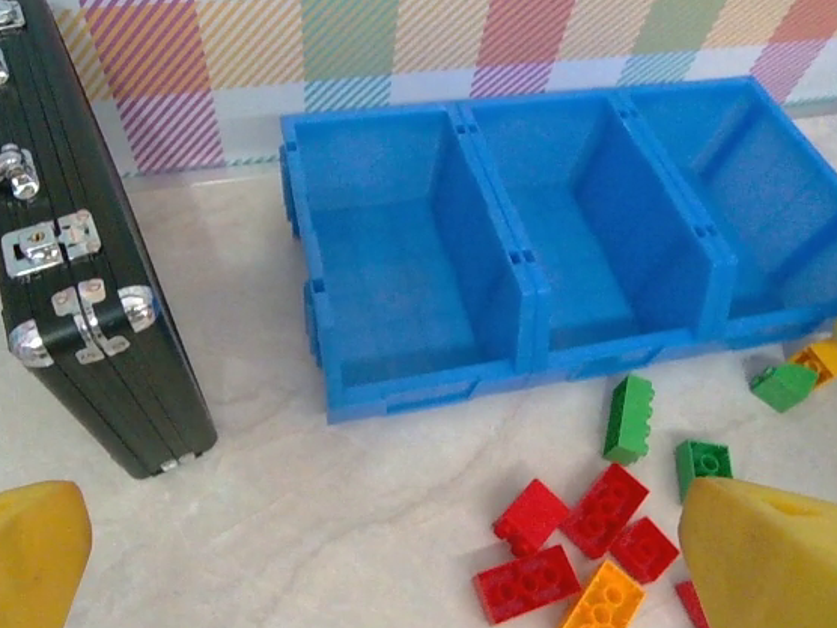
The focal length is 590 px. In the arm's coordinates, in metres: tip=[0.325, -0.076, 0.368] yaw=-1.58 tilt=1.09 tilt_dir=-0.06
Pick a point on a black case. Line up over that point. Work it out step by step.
Black case: at (71, 273)
Where the gripper would land: below the image
Error right in the image ≈ -0.130 m
Error up in the image ≈ 0.139 m
Image right, in the arm's axes = (cos(yaw), sin(yaw)) = (cos(-1.58), sin(-1.58)) = (-0.009, -1.000)
Image up, in the arm's axes = (-sin(yaw), cos(yaw)) = (1.000, -0.009)
Move = error right * image right + error up * image up = -0.130 * (-0.009, -1.000) + 0.139 * (1.000, -0.009) = (0.140, 0.129) m
New position = tip + move = (0.325, -0.076) + (0.140, 0.129) = (0.465, 0.053) m
Length of the move = sqrt(0.140^2 + 0.129^2) = 0.190 m
Already lined up (within 0.02 m)? 0.190 >= 0.02, so no
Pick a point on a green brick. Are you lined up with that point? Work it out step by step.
Green brick: at (631, 416)
Where the gripper would land: below the image
Error right in the image ≈ 0.220 m
Error up in the image ≈ 0.159 m
Image right, in the arm's axes = (cos(yaw), sin(yaw)) = (cos(-1.58), sin(-1.58)) = (-0.009, -1.000)
Image up, in the arm's axes = (-sin(yaw), cos(yaw)) = (1.000, -0.009)
Move = error right * image right + error up * image up = 0.220 * (-0.009, -1.000) + 0.159 * (1.000, -0.009) = (0.157, -0.221) m
New position = tip + move = (0.325, -0.076) + (0.157, -0.221) = (0.482, -0.297) m
Length of the move = sqrt(0.157^2 + (-0.221)^2) = 0.271 m
Lined up (within 0.02 m)? 0.271 >= 0.02, so no
